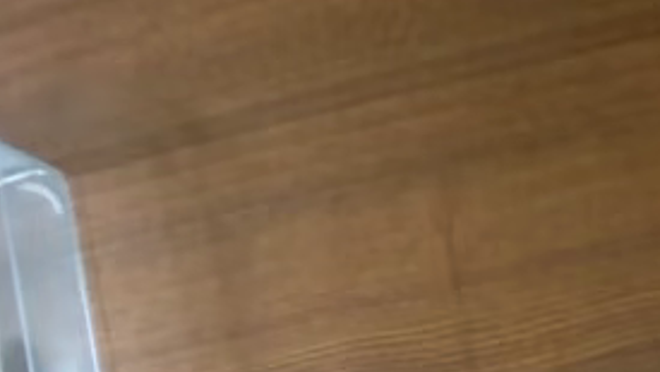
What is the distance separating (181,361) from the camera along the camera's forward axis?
0.385 metres

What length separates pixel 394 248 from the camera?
37.2cm

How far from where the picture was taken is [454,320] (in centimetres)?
35.9

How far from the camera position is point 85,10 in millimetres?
439

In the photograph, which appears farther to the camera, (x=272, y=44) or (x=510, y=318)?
(x=272, y=44)

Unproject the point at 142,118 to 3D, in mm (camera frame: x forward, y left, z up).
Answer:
(417, 95, 35)

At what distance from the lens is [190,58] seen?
0.419 m

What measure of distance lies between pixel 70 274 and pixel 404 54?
201 mm

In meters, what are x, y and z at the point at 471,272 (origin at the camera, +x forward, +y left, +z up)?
(0.361, -0.067, -0.041)

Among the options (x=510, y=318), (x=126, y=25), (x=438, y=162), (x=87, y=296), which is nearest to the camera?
(x=510, y=318)

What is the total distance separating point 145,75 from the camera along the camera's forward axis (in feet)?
1.386

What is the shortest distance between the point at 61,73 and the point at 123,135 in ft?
0.174

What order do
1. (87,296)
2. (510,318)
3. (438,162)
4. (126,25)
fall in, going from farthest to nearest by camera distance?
1. (126,25)
2. (87,296)
3. (438,162)
4. (510,318)

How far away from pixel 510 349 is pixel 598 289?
0.161ft

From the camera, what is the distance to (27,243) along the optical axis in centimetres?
41.5

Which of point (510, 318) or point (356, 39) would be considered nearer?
point (510, 318)

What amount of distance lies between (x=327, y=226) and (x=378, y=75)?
80 millimetres

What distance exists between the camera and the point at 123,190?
411 millimetres

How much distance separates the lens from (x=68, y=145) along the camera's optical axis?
16.69 inches

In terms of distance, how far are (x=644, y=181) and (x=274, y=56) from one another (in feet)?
0.640

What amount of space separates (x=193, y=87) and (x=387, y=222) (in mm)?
126

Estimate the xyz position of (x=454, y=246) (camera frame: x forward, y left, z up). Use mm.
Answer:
(366, -60, -28)

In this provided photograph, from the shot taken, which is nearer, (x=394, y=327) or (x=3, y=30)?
(x=394, y=327)
